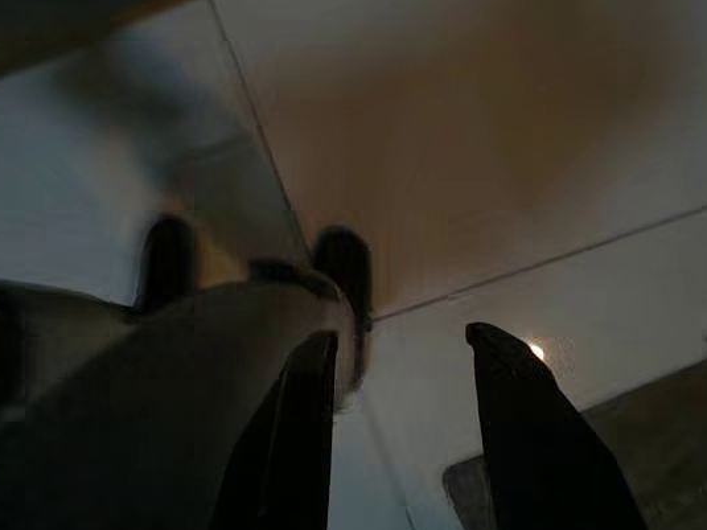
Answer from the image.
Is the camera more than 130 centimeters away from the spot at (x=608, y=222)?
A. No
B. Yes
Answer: A
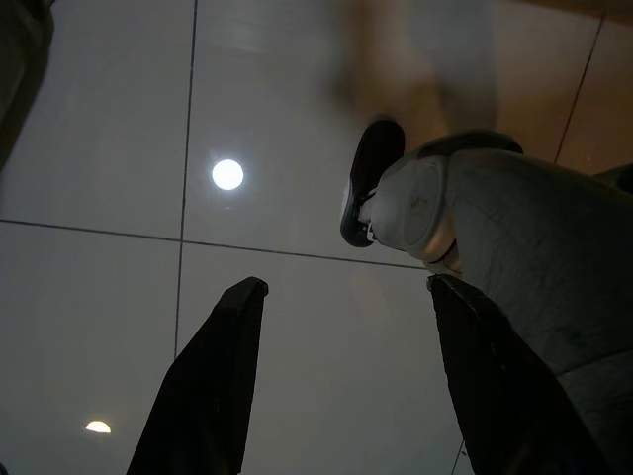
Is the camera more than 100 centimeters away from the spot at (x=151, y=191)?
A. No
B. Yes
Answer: A
